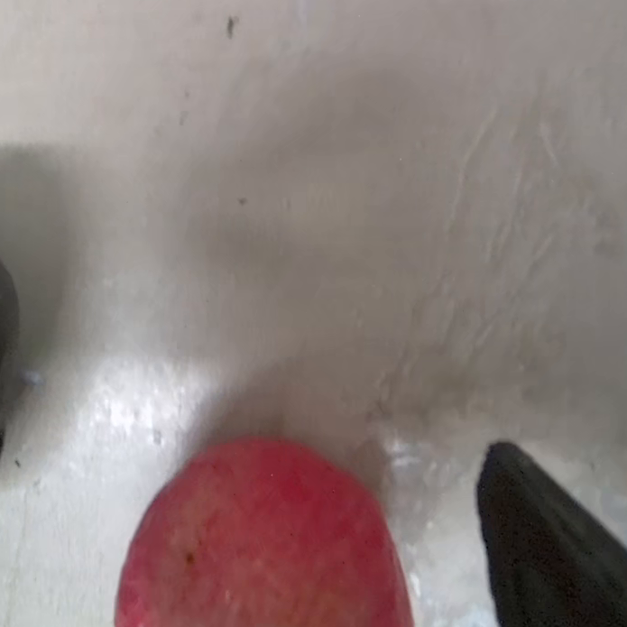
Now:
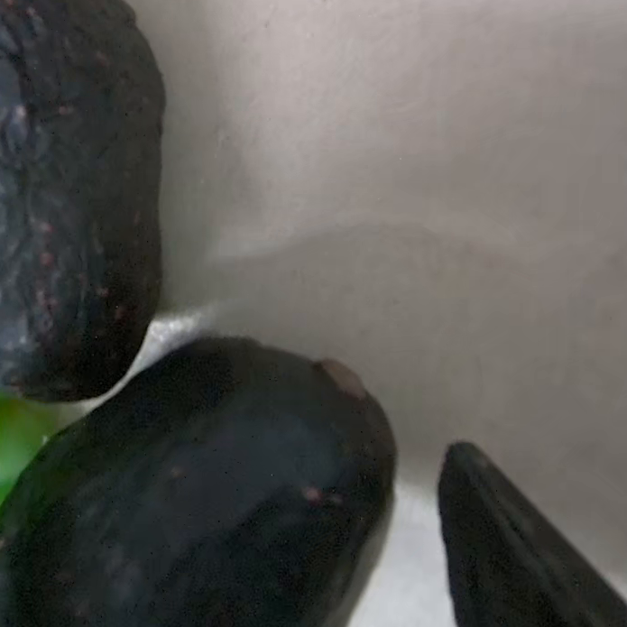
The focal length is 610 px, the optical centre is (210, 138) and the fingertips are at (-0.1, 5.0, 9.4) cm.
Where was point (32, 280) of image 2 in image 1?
out of view
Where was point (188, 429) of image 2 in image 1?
out of view
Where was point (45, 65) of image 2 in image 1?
out of view
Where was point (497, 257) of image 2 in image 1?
[91, 150]
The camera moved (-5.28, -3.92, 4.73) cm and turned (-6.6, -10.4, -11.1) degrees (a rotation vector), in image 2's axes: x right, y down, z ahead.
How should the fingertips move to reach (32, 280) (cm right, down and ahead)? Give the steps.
Same point in image 1: out of view, so can't triangulate
Depth by eye ≈ 10.2 cm
Right of the camera ≈ -3.0 cm
Down from the camera ≈ 2.2 cm
From the fingertips = (right, down, depth) - fingertips = (-3.0, 2.2, 10.2) - (-0.1, 5.0, 9.4) = (-2.9, -2.8, 0.8) cm
Would closing now pinch that exact spot? no
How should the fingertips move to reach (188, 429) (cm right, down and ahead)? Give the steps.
Same point in image 1: out of view, so can't triangulate
Depth by eye ≈ 9.2 cm
Right of the camera ≈ -0.3 cm
Down from the camera ≈ 4.1 cm
From the fingertips = (right, down, depth) - fingertips = (-0.3, 4.1, 9.2) - (-0.1, 5.0, 9.4) = (-0.2, -0.9, -0.2) cm
Would closing now pinch that exact spot? yes
